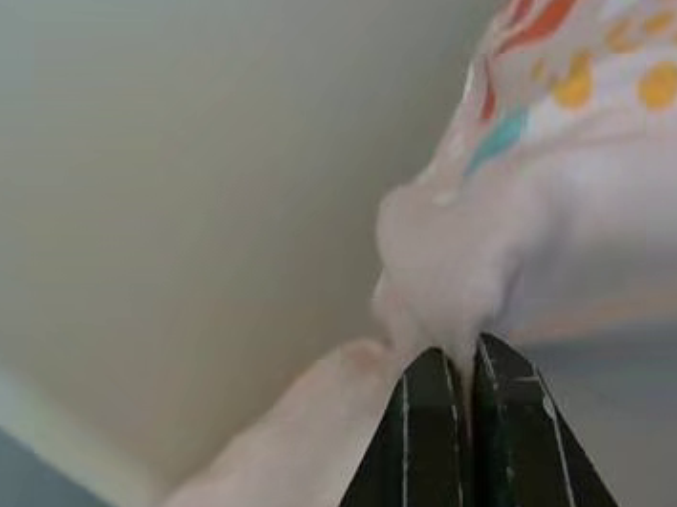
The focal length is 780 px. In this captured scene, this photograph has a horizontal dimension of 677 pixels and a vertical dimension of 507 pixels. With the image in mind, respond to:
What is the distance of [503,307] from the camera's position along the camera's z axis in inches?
4.19

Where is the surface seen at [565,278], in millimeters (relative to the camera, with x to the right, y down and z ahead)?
(33, 4, 112)

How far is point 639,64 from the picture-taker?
129mm

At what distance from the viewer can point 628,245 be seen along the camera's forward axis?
11.2cm

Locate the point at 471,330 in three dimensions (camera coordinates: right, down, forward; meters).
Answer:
(0.018, 0.010, 0.103)

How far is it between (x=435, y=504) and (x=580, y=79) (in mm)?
91

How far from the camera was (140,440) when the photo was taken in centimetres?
22.8

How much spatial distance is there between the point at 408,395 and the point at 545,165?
0.153ft

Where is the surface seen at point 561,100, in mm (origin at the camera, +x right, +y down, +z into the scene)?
(40, -27, 137)

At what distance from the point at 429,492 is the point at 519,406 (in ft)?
0.049

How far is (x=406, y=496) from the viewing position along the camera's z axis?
0.076m

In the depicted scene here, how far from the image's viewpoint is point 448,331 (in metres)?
0.105

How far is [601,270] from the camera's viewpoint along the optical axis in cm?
11.2

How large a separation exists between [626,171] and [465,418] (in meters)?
0.050

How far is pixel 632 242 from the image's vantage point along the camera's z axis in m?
0.112

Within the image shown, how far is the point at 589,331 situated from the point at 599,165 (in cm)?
2.7

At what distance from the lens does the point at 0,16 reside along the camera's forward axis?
0.213 metres
